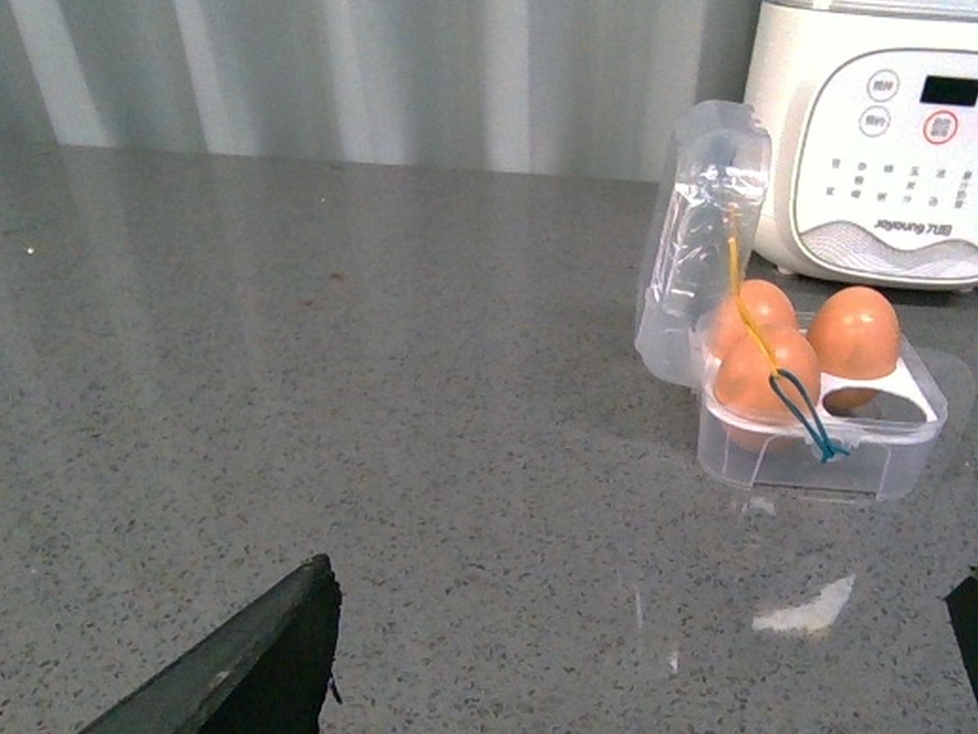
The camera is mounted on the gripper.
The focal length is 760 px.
**Horizontal and vertical move so the jaws point at the white kitchen appliance at (916, 87) (centimetres)?**
right: 18.8, up: 2.2

**How much more forward travel do the fingers need to be level with the white kitchen appliance at (916, 87) (centimetres)?**
39.5

